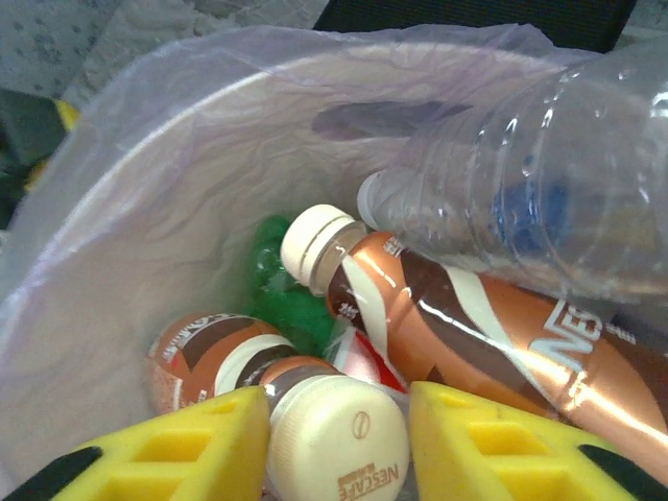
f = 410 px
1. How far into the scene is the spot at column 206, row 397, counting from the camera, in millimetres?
127
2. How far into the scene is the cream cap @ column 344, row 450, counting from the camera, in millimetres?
80
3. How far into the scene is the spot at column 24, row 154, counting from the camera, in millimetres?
249
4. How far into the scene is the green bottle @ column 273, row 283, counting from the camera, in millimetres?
209
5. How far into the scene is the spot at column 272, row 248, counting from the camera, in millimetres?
213
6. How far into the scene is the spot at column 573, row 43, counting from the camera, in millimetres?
371
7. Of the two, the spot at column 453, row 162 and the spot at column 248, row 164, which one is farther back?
spot at column 248, row 164
